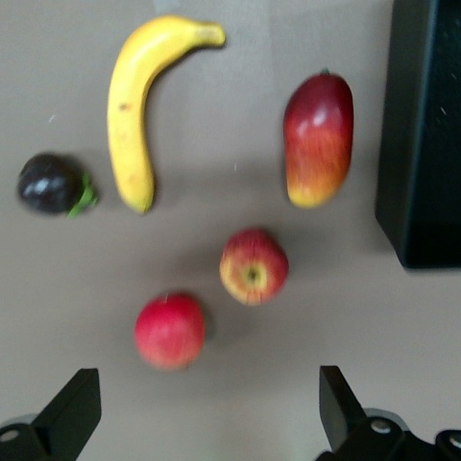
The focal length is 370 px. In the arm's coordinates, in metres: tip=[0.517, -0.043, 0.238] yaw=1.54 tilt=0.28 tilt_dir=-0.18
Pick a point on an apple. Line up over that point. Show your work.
Apple: pixel (254, 261)
Going straight down, the gripper lands at: (235, 208)
Offset right in the image ≈ 0.021 m
Offset up in the image ≈ -0.036 m
Image right, in the arm's axes = (cos(yaw), sin(yaw)) = (cos(1.54), sin(1.54)) = (0.031, 1.000)
Image up, in the arm's axes = (-sin(yaw), cos(yaw)) = (-1.000, 0.031)
Move = offset right × image right + offset up × image up = 0.021 × (0.031, 1.000) + (-0.036) × (-1.000, 0.031) = (0.037, 0.020) m
Goal = tip + move = (0.517, -0.043) + (0.037, 0.020) = (0.554, -0.023) m
Distance to move = √(0.037² + 0.020²) = 0.042 m
Lined up to begin with (within 0.02 m)? 0.042 ≥ 0.02, so no
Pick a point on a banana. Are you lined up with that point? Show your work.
Banana: pixel (165, 37)
Going straight down, the gripper lands at: (235, 208)
Offset right in the image ≈ -0.056 m
Offset up in the image ≈ 0.163 m
Image right, in the arm's axes = (cos(yaw), sin(yaw)) = (cos(1.54), sin(1.54)) = (0.031, 1.000)
Image up, in the arm's axes = (-sin(yaw), cos(yaw)) = (-1.000, 0.031)
Move = offset right × image right + offset up × image up = -0.056 × (0.031, 1.000) + 0.163 × (-1.000, 0.031) = (-0.165, -0.051) m
Goal = tip + move = (0.517, -0.043) + (-0.165, -0.051) = (0.352, -0.094) m
Distance to move = √((-0.165)² + (-0.051)²) = 0.173 m
Lined up (within 0.02 m)? 0.173 ≥ 0.02, so no
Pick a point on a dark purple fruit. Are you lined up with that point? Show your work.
Dark purple fruit: pixel (54, 186)
Going straight down, the gripper lands at: (235, 208)
Offset right in the image ≈ -0.166 m
Offset up in the image ≈ 0.039 m
Image right, in the arm's axes = (cos(yaw), sin(yaw)) = (cos(1.54), sin(1.54)) = (0.031, 1.000)
Image up, in the arm's axes = (-sin(yaw), cos(yaw)) = (-1.000, 0.031)
Move = offset right × image right + offset up × image up = -0.166 × (0.031, 1.000) + 0.039 × (-1.000, 0.031) = (-0.044, -0.165) m
Goal = tip + move = (0.517, -0.043) + (-0.044, -0.165) = (0.473, -0.208) m
Distance to move = √((-0.044)² + (-0.165)²) = 0.171 m
Lined up (within 0.02 m)? 0.171 ≥ 0.02, so no
